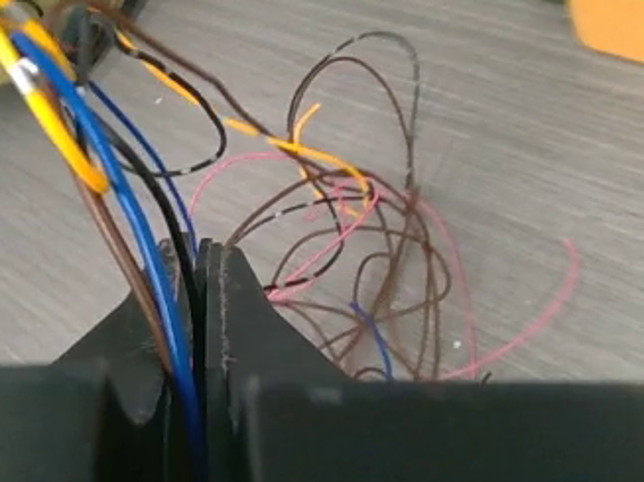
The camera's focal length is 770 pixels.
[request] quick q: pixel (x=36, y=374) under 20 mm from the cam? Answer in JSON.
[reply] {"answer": false}
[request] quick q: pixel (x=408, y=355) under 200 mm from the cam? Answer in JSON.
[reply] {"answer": false}
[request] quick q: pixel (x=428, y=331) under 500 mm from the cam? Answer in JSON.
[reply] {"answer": true}
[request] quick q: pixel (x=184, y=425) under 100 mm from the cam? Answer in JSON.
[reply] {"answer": true}
